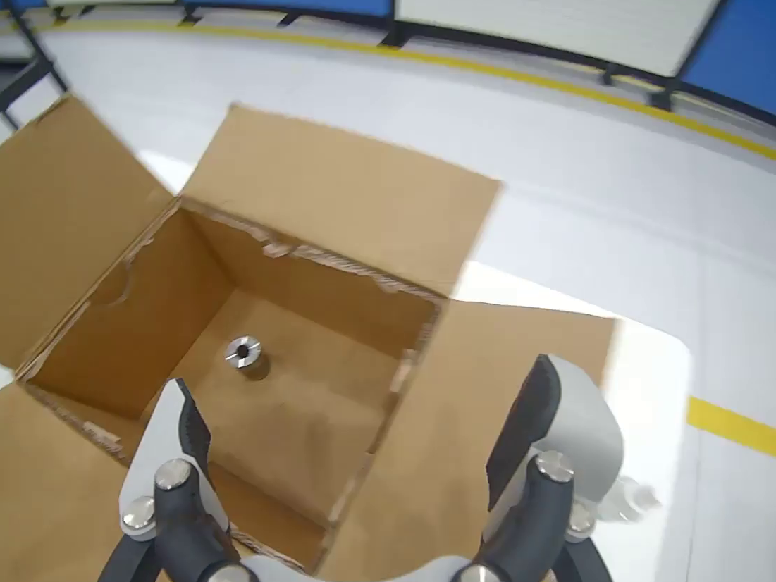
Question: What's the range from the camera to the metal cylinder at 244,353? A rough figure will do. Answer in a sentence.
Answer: The metal cylinder at 244,353 sits about 396 millimeters away.

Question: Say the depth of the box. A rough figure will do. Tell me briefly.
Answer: About 314 millimeters.

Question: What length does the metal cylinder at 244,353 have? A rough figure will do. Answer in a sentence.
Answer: I'd put the metal cylinder at 244,353 at 58 millimeters.

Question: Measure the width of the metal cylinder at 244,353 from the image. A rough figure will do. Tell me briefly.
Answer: Around 37 millimeters, I'd say.

